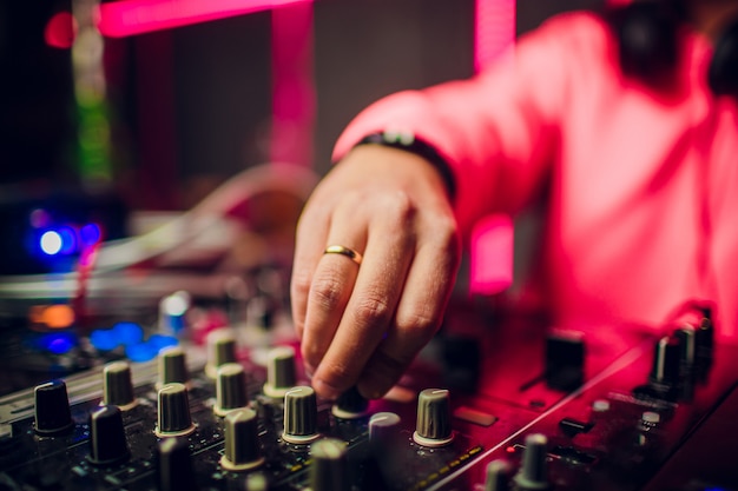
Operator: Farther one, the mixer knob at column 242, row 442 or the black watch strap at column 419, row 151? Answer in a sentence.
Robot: The black watch strap, it's more distant.
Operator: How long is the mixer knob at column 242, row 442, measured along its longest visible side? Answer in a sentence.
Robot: It measures roughly 2.4 centimetres.
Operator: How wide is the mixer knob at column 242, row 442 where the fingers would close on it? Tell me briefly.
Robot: Roughly 1.3 centimetres.
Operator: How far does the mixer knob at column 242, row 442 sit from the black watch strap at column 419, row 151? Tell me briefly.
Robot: Best guess: 21.1 centimetres.
